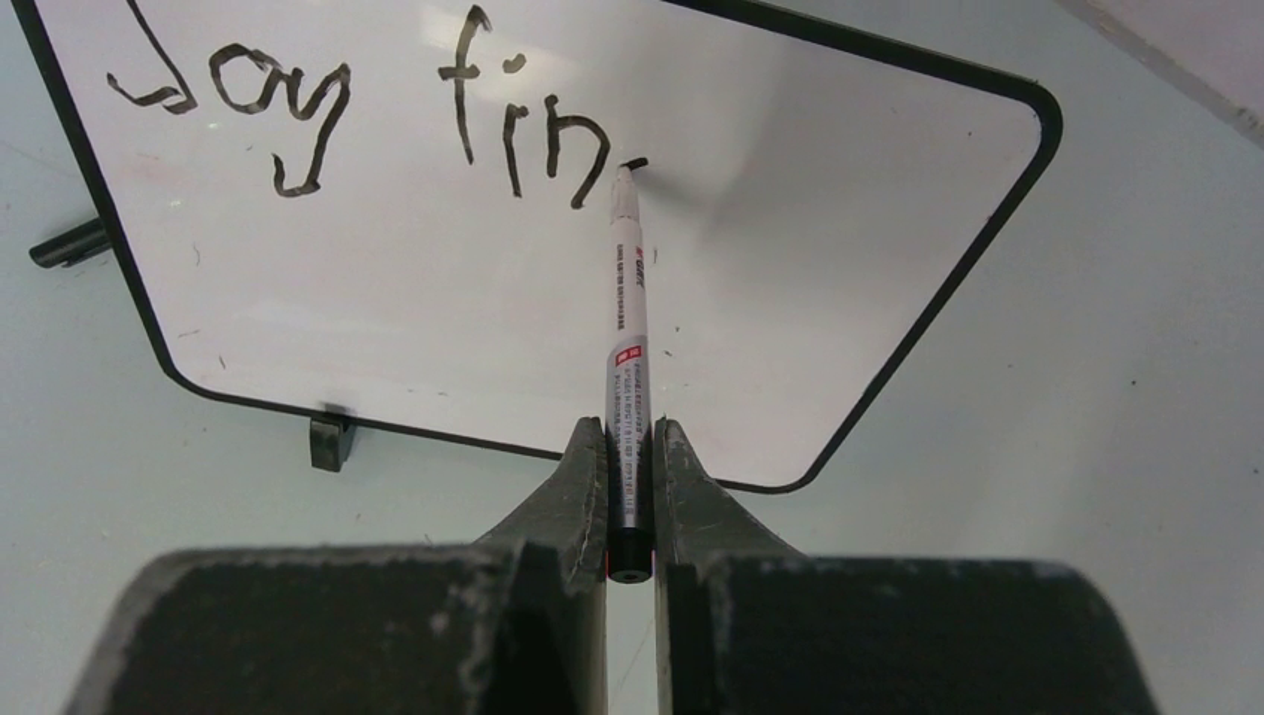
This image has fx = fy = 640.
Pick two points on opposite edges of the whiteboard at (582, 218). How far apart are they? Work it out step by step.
Actual span: about 29.9 cm
Edge pixels: (69, 134), (959, 280)
Span in the image = sqrt((959 - 69)^2 + (280 - 134)^2) = 902 px
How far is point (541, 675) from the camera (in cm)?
3.6
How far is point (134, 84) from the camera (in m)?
0.192
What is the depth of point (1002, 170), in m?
0.197
